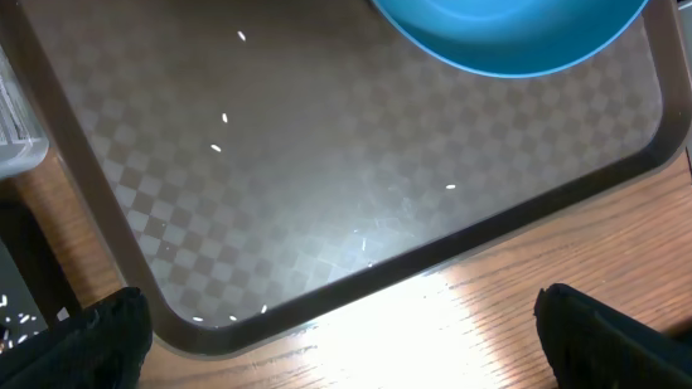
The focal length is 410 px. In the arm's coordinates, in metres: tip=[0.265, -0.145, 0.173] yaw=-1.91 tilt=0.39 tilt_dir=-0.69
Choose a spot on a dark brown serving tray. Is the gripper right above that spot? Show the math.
Dark brown serving tray: pixel (300, 163)
Spot straight below the gripper: (301, 189)
Error right in the picture ≈ 0.000 m
Error up in the picture ≈ 0.018 m
Picture right, in the arm's axes = (cos(yaw), sin(yaw)) = (cos(-1.91), sin(-1.91)) = (-0.333, -0.943)
Picture up, in the arm's axes = (-sin(yaw), cos(yaw)) = (0.943, -0.333)
Move = error right × picture right + error up × picture up = 0.000 × (-0.333, -0.943) + 0.018 × (0.943, -0.333) = (0.017, -0.006) m
Target = tip + move = (0.265, -0.145) + (0.017, -0.006) = (0.282, -0.151) m
Distance to move = √(0.017² + (-0.006)²) = 0.018 m
Lined up (within 0.02 m)? 0.018 < 0.02, so yes
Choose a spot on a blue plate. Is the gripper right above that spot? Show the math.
Blue plate: pixel (512, 5)
Spot straight below the gripper: (301, 189)
Error right in the picture ≈ 0.142 m
Error up in the picture ≈ 0.126 m
Picture right, in the arm's axes = (cos(yaw), sin(yaw)) = (cos(-1.91), sin(-1.91)) = (-0.333, -0.943)
Picture up, in the arm's axes = (-sin(yaw), cos(yaw)) = (0.943, -0.333)
Move = error right × picture right + error up × picture up = 0.142 × (-0.333, -0.943) + 0.126 × (0.943, -0.333) = (0.072, -0.176) m
Target = tip + move = (0.265, -0.145) + (0.072, -0.176) = (0.337, -0.321) m
Distance to move = √(0.072² + (-0.176)²) = 0.190 m
Lined up (within 0.02 m)? 0.190 ≥ 0.02, so no
